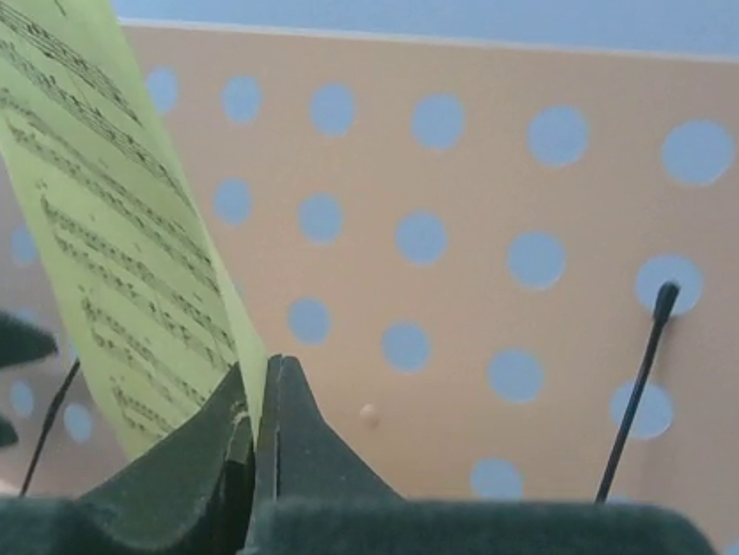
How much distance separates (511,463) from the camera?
11.33 inches

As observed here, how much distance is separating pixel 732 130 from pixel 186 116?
0.678 feet

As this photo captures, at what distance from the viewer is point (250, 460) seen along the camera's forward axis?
9.1 centimetres

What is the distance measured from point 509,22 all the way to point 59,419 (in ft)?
1.333

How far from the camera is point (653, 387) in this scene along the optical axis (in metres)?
0.261

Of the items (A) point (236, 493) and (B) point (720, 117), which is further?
(B) point (720, 117)

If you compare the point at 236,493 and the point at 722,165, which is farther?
the point at 722,165

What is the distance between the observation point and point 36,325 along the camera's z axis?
38.8cm

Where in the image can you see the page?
(62, 137)

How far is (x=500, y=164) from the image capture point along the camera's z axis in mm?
271

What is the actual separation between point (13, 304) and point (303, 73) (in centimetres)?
21.3

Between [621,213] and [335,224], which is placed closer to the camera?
[621,213]

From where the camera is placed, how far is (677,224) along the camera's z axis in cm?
25.0

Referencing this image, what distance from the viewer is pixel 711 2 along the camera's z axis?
51.2 cm

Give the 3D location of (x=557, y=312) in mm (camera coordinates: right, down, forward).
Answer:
(63, 12, 271)

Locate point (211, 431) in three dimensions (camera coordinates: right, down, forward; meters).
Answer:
(-0.021, 0.020, 0.099)

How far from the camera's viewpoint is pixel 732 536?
259 mm
